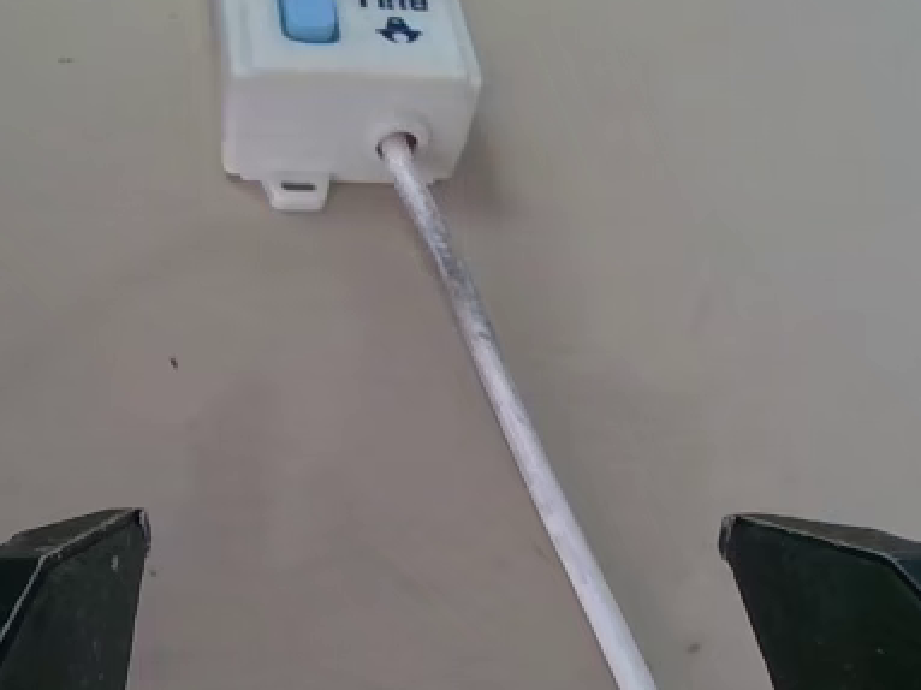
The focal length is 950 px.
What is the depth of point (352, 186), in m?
0.259
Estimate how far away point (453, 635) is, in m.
0.197
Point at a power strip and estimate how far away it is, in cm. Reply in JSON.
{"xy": [345, 42], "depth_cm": 21.3}
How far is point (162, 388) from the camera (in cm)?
21.5
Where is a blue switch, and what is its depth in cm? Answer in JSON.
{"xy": [309, 3], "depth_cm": 21.2}
